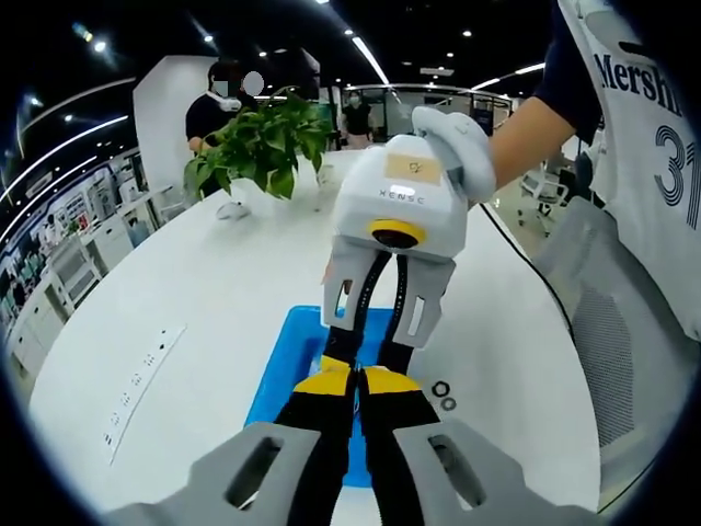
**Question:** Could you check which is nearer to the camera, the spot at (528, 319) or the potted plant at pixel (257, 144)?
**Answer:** The spot at (528, 319) is closer to the camera.

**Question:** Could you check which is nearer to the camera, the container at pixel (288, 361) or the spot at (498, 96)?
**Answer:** The container at pixel (288, 361) is closer to the camera.

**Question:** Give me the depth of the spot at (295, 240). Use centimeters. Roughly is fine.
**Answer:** 48 cm from the camera.

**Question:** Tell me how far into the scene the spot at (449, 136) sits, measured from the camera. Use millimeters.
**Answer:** The camera is 96 mm from the spot at (449, 136).

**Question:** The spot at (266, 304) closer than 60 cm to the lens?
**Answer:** Yes

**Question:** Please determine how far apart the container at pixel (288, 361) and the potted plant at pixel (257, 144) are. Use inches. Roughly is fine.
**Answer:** It's about 17 in.

